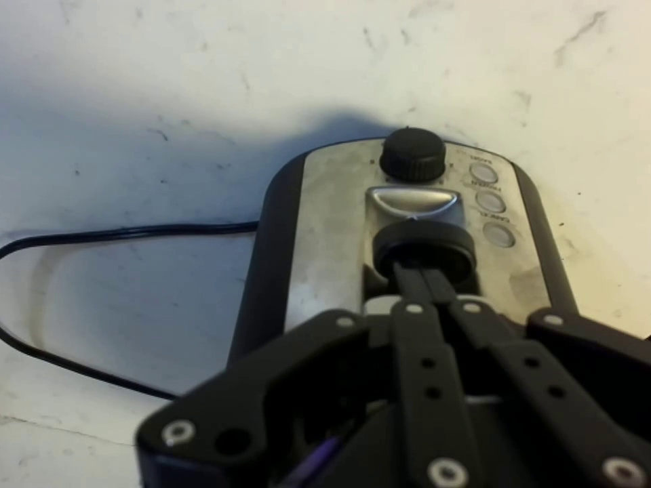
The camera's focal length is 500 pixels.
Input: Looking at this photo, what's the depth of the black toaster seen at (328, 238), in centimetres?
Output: 19.7cm.
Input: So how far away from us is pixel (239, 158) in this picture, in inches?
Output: 10.9in.
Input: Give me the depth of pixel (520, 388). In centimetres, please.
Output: 9.0cm.
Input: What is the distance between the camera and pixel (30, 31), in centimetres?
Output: 23.7cm.
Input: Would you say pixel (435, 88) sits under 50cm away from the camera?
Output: Yes.
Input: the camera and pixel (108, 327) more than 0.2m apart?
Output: Yes.
